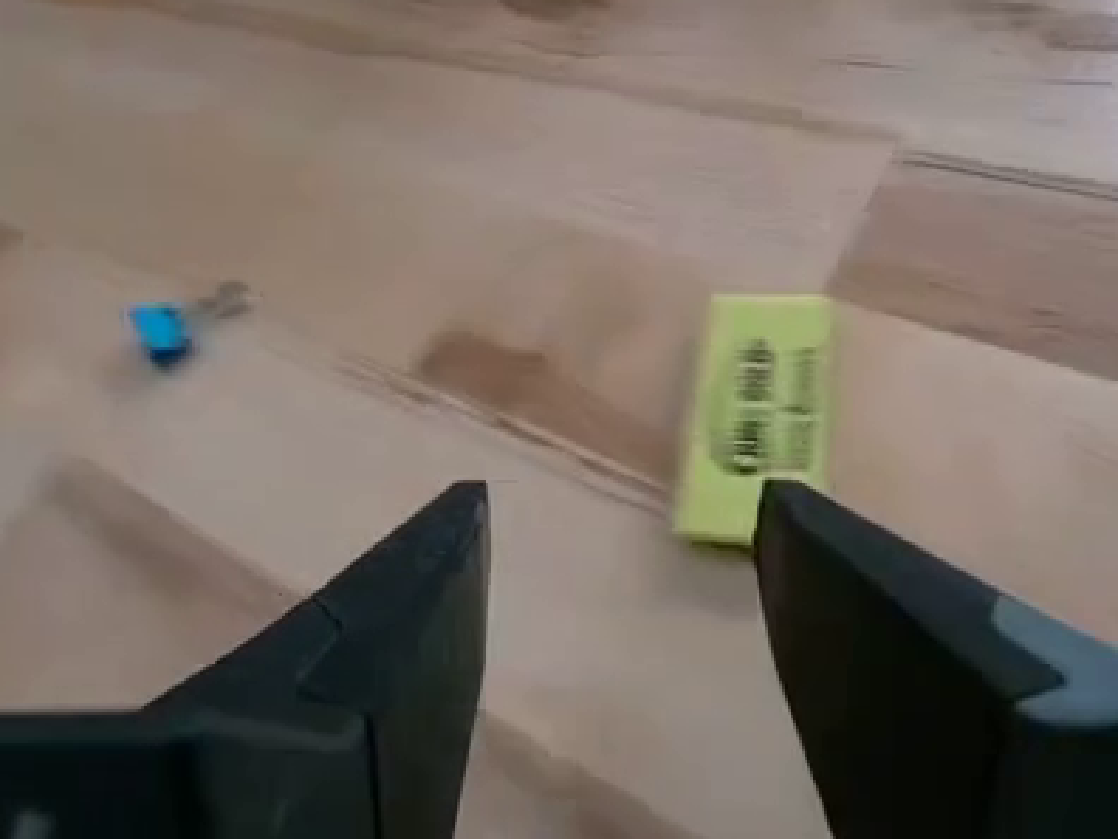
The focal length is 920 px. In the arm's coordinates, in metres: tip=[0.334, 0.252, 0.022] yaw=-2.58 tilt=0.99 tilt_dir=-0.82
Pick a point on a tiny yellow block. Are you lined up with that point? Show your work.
Tiny yellow block: pixel (760, 425)
Where the gripper would land if it went straight down: (681, 612)
Gap right in the image ≈ 0.015 m
Gap up in the image ≈ 0.030 m
Image right, in the arm's axes = (cos(yaw), sin(yaw)) = (cos(-2.58), sin(-2.58)) = (-0.846, -0.533)
Image up, in the arm's axes = (-sin(yaw), cos(yaw)) = (0.533, -0.846)
Move = gap right × image right + gap up × image up = 0.015 × (-0.846, -0.533) + 0.030 × (0.533, -0.846) = (0.003, -0.033) m
Target = tip + move = (0.334, 0.252) + (0.003, -0.033) = (0.337, 0.219) m
Length of the move = √(0.003² + (-0.033)²) = 0.033 m
Lined up (within 0.02 m)? 0.033 ≥ 0.02, so no
